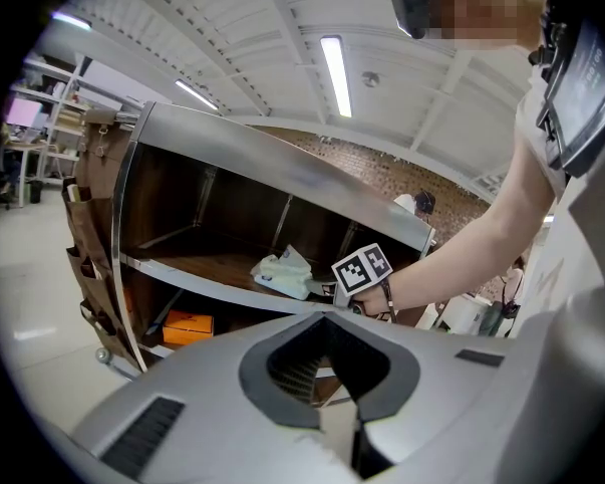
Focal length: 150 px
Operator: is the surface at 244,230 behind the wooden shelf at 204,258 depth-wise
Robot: Yes
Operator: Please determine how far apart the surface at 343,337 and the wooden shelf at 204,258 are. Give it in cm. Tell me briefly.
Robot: Straight-line distance, the surface at 343,337 to the wooden shelf at 204,258: 41 centimetres.
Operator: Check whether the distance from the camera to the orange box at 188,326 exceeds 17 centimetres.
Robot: Yes
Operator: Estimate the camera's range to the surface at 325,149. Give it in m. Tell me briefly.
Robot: The camera sees the surface at 325,149 at a depth of 2.30 metres.
